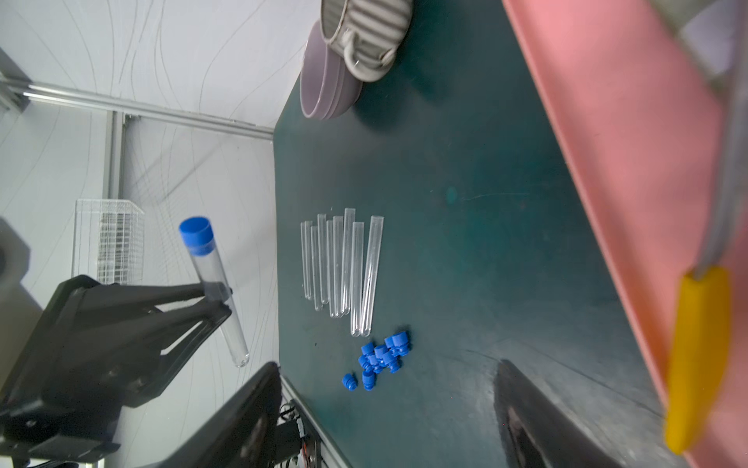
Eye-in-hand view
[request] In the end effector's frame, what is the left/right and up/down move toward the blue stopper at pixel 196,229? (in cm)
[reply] Shift 10.6 centimetres left and 2.1 centimetres up.
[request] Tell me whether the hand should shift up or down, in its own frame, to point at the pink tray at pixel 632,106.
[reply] Move up.
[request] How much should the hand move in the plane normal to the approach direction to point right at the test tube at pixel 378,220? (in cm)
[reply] Move 0.8 centimetres left and 5.4 centimetres down.
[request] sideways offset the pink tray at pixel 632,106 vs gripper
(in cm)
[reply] About 12.7 centimetres right.
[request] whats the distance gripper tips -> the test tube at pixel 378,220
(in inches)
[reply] Distance is 9.8 inches.
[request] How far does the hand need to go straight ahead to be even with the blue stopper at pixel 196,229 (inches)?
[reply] 2.7 inches along the approach axis.
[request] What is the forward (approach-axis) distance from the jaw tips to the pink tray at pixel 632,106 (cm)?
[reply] Roughly 8.5 centimetres ahead of the tips.
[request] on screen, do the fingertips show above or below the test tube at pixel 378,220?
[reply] The fingertips appear below the test tube at pixel 378,220 in the photo.
